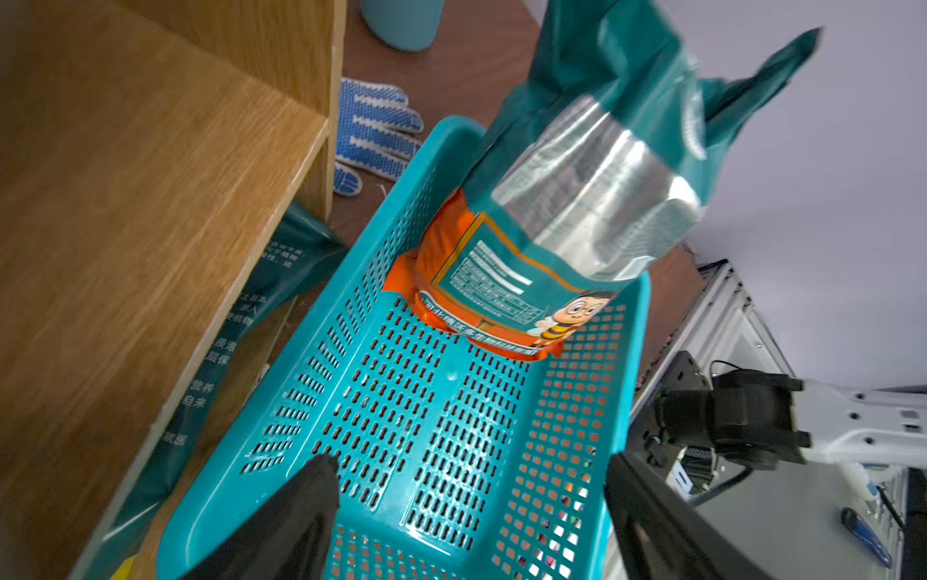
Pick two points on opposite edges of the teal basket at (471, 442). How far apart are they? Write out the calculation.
Real size ≈ 26.1 cm
Edges: (294, 334), (605, 546)
Size in the image = √((605 - 294)² + (546 - 334)²) = 376 px
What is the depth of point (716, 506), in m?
0.436
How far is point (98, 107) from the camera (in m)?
0.129
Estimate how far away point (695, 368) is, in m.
0.478
